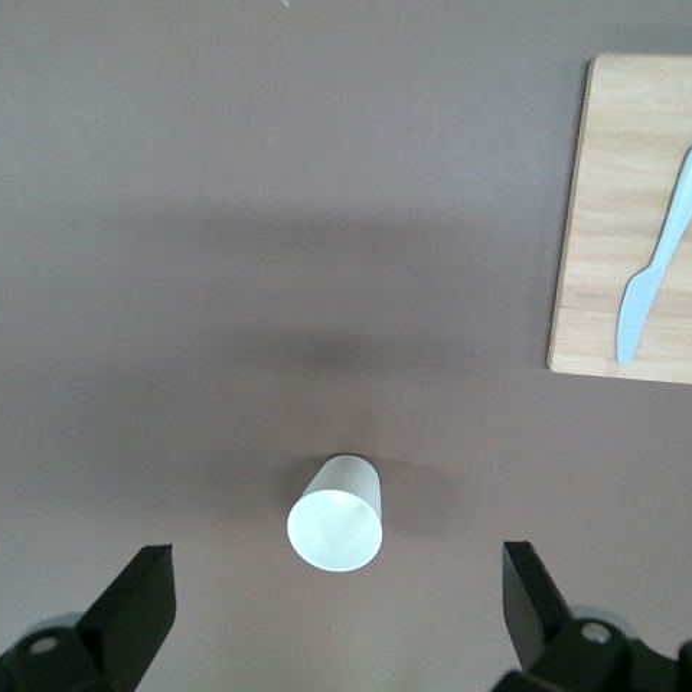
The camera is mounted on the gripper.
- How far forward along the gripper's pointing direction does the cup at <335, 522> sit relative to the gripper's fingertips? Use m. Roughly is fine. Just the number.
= 0.28
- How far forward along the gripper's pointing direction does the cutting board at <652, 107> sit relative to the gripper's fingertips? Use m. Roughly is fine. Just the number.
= 0.26
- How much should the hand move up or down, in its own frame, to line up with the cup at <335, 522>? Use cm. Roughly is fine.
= 11 down
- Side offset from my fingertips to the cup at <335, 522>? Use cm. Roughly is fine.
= 2 to the left
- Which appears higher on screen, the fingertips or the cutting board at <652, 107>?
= the cutting board at <652, 107>
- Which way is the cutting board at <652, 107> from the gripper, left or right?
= right
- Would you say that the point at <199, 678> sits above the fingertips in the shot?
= no
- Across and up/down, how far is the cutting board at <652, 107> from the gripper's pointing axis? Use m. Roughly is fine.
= 0.21 to the right / 0.21 up
